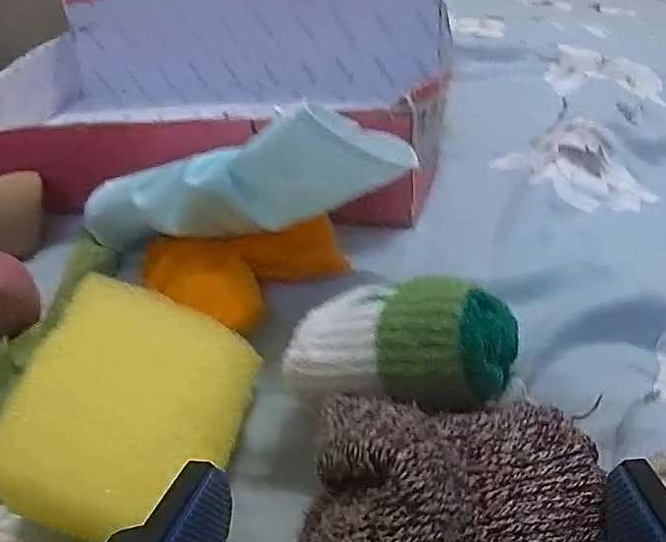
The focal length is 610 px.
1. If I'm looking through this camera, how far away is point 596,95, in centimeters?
The depth is 34.0 cm.
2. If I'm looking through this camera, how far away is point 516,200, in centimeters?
The depth is 24.7 cm.
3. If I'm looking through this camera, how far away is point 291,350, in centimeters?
The depth is 15.4 cm.
